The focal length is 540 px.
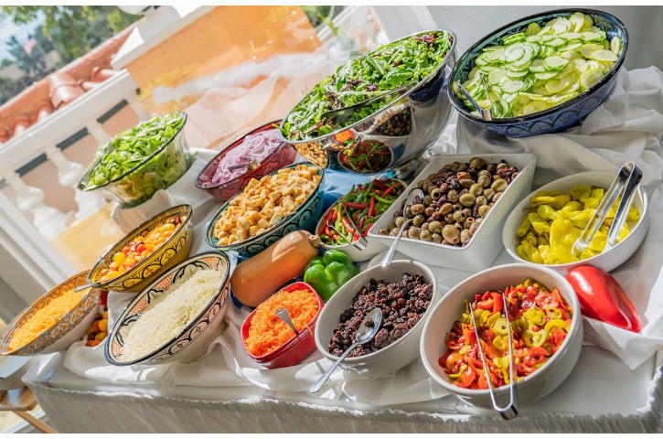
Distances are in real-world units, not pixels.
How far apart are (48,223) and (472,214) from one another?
16.2 feet

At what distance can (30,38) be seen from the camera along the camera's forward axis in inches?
247

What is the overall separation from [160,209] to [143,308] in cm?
58

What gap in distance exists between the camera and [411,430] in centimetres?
106

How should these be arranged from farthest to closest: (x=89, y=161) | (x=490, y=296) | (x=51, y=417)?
(x=89, y=161), (x=51, y=417), (x=490, y=296)

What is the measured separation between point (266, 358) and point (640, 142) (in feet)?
3.11

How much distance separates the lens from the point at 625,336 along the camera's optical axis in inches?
33.5

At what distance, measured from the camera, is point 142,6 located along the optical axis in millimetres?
3521

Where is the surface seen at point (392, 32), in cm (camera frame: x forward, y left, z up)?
(194, -22, 67)

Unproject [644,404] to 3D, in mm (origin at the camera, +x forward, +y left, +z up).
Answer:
(810, -469, -278)

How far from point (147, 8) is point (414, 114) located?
2.99 meters

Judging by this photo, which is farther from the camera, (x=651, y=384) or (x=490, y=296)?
(x=490, y=296)

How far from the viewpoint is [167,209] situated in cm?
199

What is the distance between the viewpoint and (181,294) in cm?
154

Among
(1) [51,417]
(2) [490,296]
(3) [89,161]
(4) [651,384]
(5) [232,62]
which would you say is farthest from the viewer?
(3) [89,161]

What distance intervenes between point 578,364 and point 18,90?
691cm

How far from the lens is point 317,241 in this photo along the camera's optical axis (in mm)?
1453

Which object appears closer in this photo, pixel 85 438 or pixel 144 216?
pixel 85 438

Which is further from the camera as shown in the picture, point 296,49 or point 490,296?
point 296,49

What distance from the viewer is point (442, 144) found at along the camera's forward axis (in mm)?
1670

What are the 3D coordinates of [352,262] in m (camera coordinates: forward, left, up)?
(1.41, -0.06, -0.11)

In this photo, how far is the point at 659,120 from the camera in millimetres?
1183

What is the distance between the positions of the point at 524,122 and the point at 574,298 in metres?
0.44
